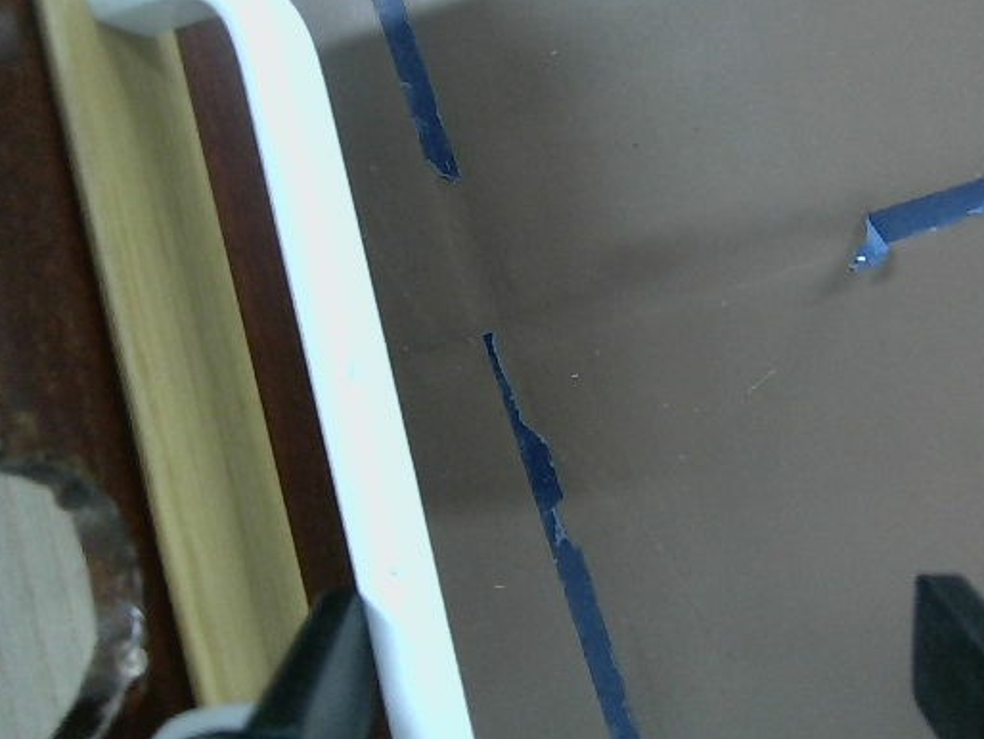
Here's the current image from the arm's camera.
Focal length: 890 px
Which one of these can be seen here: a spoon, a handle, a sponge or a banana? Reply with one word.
Handle
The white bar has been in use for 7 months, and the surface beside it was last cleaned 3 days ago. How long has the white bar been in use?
7 months
In this wrist-cam shot, is the white bar handle at (320, 303) on the left or the right side of the fingers?
left
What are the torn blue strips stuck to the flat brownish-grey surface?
They are worn pieces of blue adhesive tape.
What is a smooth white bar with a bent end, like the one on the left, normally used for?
Gripping and pulling, as a handle
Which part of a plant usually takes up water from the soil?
The roots
